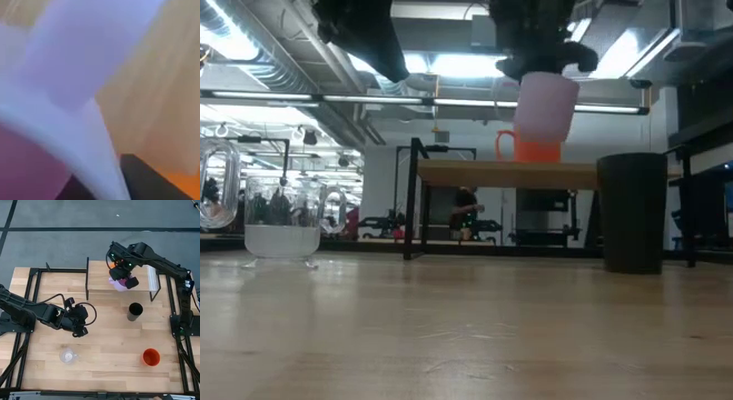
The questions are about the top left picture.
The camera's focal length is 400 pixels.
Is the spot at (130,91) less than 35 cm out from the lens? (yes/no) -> Yes.
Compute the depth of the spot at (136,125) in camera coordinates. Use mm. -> Around 186 mm.
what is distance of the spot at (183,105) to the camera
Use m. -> Around 0.191 m.
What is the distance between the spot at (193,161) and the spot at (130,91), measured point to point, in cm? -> Around 5.0 cm.
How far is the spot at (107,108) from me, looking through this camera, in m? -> Around 0.179 m.
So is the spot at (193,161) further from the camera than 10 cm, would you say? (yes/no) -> Yes.
